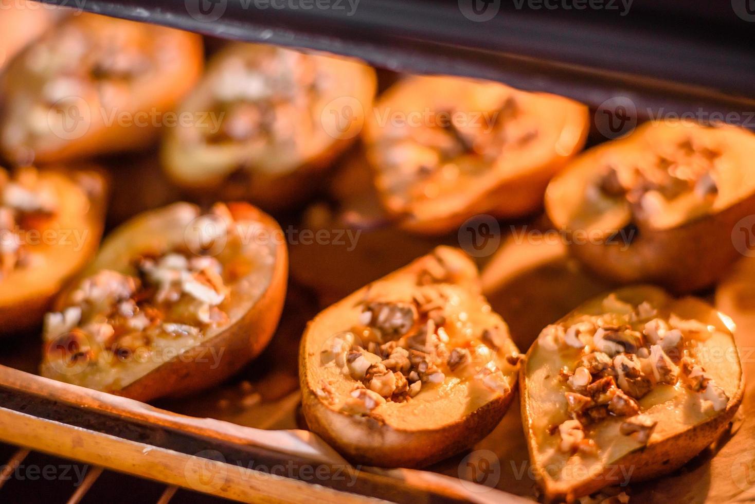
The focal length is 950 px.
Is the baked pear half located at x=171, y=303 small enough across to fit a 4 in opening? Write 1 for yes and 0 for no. 1
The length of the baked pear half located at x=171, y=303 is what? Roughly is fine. about 3 in
